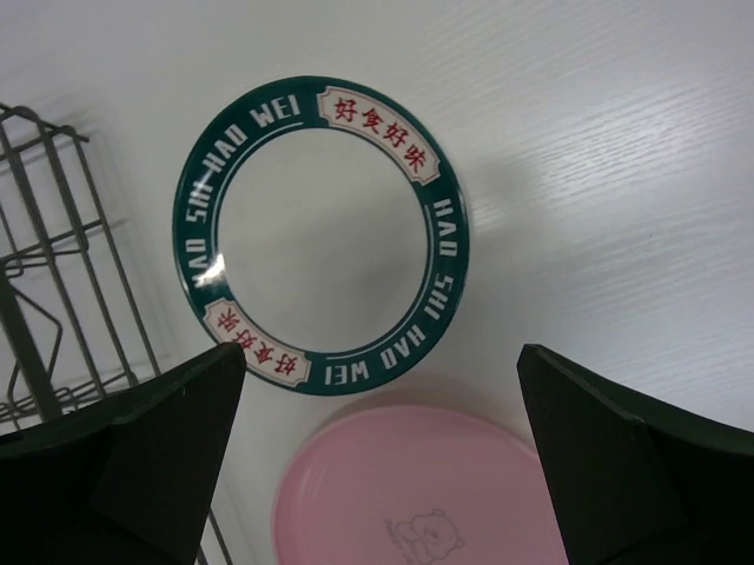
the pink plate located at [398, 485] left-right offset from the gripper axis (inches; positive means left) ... -0.4
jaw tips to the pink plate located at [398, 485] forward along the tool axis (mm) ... 16
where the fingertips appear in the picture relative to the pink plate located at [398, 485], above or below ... above
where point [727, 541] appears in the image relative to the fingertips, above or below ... below
